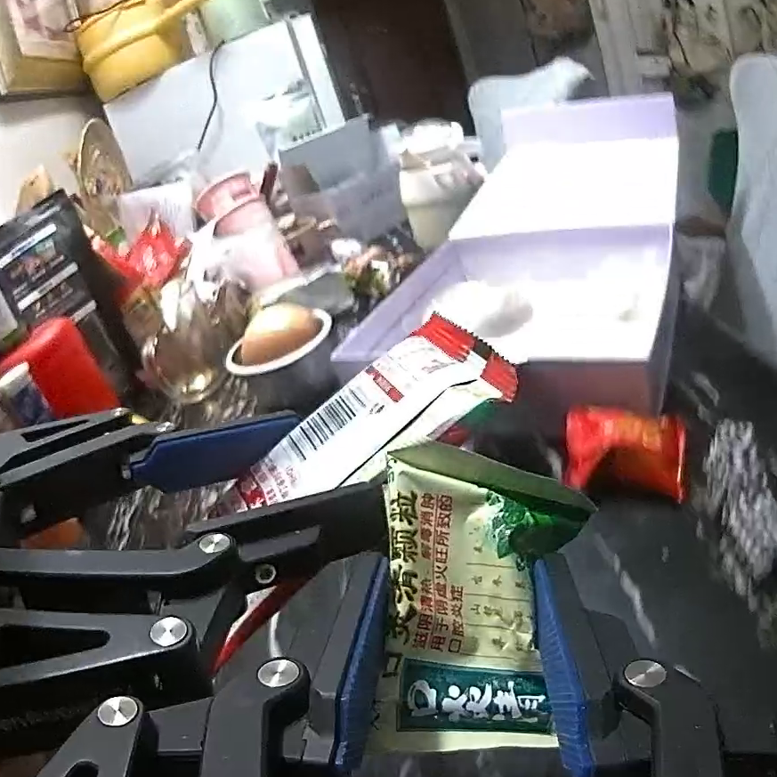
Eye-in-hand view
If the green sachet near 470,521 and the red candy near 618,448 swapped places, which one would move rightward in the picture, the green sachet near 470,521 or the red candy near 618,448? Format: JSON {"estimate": "the green sachet"}
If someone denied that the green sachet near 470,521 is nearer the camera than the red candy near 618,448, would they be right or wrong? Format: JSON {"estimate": "wrong"}
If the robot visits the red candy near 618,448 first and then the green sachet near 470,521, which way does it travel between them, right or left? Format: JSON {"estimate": "left"}
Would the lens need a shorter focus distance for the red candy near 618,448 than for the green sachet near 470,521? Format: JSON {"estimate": "no"}
